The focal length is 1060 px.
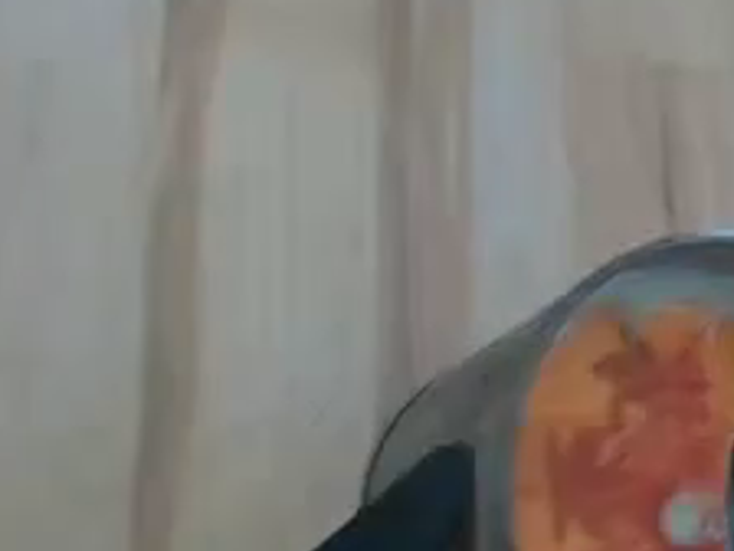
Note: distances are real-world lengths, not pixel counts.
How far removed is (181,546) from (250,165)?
8.0cm

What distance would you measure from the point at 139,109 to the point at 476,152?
0.07 meters

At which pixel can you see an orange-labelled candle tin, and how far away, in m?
[702, 510], 0.141 m

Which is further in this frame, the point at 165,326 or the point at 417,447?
the point at 165,326

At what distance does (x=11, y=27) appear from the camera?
23.1 centimetres

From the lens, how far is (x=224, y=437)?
216mm

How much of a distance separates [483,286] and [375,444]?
0.04 m

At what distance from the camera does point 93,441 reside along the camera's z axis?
21.1cm

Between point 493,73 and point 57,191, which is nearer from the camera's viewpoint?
point 57,191

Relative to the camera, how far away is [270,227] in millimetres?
230

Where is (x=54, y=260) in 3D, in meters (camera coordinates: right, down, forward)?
(-0.061, -0.003, 0.219)

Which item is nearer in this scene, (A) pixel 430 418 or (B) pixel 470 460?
(B) pixel 470 460

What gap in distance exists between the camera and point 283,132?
0.24 metres

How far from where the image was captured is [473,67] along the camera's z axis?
0.822 feet

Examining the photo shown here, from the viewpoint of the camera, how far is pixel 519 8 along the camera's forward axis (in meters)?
0.26

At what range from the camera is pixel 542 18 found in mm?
258

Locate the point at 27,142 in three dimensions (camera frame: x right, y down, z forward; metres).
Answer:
(-0.068, -0.027, 0.225)
